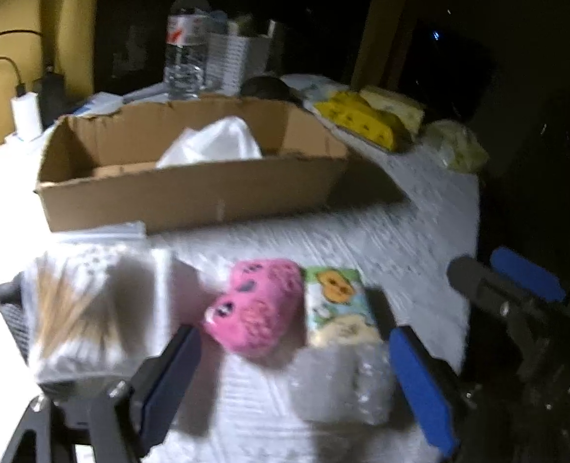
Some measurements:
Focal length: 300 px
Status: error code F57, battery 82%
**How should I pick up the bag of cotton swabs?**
Grip the bag gently around its middle so the thin sticks don't bend or spill.

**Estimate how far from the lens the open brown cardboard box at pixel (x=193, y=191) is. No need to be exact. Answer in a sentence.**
I'd estimate 21cm.

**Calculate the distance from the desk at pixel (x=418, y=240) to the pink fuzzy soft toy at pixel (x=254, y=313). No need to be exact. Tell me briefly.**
~22cm

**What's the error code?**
The error code is F57.

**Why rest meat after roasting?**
Resting lets the juices settle back through the meat, so it stays moist when sliced.

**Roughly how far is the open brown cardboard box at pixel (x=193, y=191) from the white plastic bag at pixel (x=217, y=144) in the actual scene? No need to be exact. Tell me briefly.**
About 7cm, straight-line.

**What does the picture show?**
A cluttered table with a pink soft toy, a colourful packet, a clear bag of cotton swabs and an open cardboard box, with dark gripper parts in front.

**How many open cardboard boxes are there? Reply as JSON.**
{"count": 1}

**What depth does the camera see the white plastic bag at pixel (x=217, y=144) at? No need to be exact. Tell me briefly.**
Close to 26cm.

